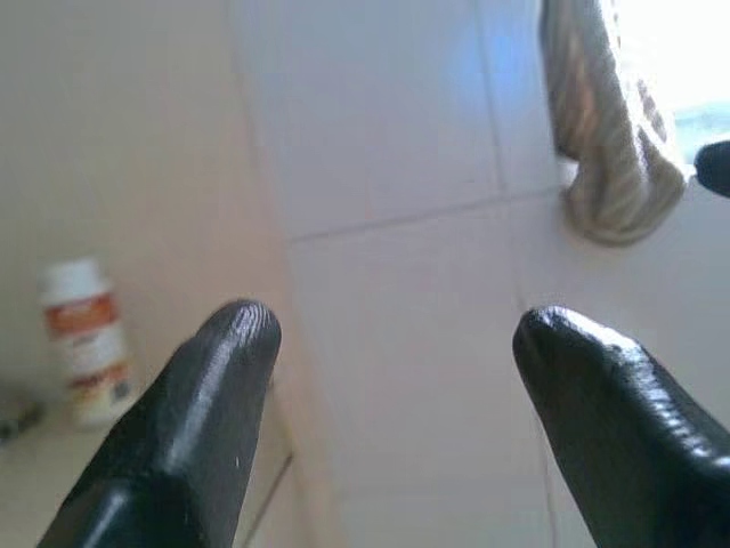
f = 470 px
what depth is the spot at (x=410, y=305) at 44.0 cm
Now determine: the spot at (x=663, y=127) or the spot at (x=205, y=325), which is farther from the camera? the spot at (x=663, y=127)
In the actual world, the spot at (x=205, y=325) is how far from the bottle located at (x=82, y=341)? 38.8 cm
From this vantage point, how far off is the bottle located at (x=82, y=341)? 40.3 cm
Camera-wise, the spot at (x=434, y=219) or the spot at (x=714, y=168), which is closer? the spot at (x=714, y=168)
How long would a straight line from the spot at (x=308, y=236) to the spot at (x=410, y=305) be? 11.7 cm
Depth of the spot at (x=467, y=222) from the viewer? 42.2 cm
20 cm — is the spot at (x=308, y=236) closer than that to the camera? nope
